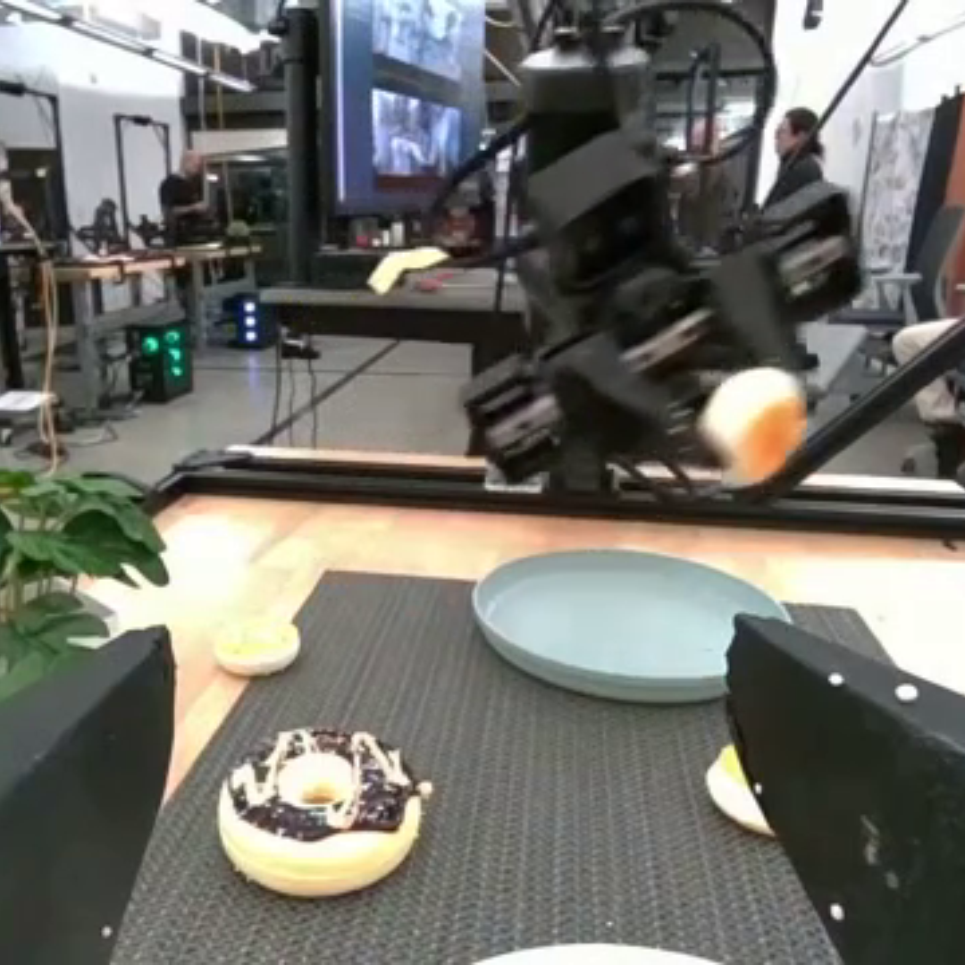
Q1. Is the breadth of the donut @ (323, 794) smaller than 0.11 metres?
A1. yes

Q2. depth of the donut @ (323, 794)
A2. Close to 0.352 metres.

